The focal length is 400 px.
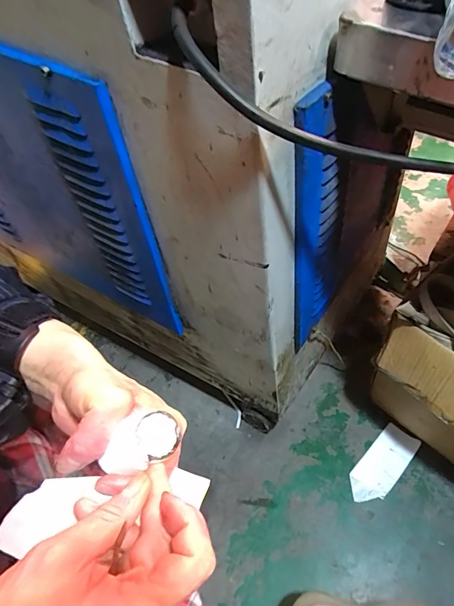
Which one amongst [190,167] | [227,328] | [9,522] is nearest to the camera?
[9,522]

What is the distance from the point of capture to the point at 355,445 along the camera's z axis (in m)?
0.803

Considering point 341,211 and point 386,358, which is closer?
point 341,211

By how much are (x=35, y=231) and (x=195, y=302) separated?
339 mm

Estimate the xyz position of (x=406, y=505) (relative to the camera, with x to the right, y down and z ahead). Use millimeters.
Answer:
(362, 409, 708)

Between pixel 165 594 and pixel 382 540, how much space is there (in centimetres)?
69.2

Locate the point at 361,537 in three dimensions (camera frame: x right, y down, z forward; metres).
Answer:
(0.262, 0.453, 0.689)

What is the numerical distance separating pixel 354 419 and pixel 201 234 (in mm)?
580

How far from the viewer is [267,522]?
28.97 inches

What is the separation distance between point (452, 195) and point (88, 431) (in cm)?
101.5

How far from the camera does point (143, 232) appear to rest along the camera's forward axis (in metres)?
0.564

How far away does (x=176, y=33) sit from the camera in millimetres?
338

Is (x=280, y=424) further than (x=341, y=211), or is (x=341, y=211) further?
(x=280, y=424)

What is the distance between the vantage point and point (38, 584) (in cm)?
17.5

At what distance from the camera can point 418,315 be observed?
0.562 meters

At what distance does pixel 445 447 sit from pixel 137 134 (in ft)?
2.432

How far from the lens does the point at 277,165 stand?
1.282 feet

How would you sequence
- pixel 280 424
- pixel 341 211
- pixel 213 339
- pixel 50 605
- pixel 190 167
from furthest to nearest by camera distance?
pixel 280 424 → pixel 213 339 → pixel 341 211 → pixel 190 167 → pixel 50 605

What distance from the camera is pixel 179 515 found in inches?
7.52

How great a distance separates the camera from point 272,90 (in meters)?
0.345

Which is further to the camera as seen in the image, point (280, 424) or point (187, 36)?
point (280, 424)

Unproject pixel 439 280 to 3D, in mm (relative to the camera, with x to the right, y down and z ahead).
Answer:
(368, -35, 629)

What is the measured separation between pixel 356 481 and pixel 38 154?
2.497 ft
